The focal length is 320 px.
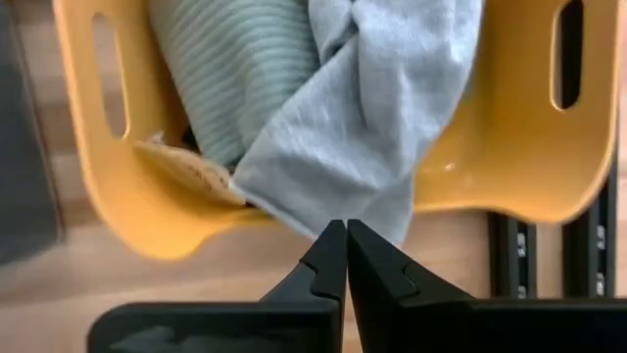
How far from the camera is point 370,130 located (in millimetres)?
130

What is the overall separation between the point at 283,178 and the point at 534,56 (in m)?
0.140

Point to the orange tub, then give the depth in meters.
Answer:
(109, 200), 0.117 meters

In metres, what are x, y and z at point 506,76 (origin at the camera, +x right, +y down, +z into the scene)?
(0.104, -0.056, 0.176)

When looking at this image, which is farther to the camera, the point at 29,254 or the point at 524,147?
the point at 29,254

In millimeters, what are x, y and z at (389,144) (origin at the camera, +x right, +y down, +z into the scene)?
(28, -13, 130)

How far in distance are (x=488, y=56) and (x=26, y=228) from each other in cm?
29.1

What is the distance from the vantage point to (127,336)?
35mm

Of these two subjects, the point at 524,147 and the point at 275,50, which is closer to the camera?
the point at 275,50

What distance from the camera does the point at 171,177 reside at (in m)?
0.158

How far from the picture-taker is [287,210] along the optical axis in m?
0.134

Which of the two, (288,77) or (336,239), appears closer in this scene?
(336,239)

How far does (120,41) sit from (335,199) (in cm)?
11.1

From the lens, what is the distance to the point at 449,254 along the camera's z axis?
222 mm

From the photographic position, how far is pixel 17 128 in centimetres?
17.8

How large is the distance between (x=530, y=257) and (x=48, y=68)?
32.0cm

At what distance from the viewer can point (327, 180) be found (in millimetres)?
130

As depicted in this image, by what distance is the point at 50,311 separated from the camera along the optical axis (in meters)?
0.198
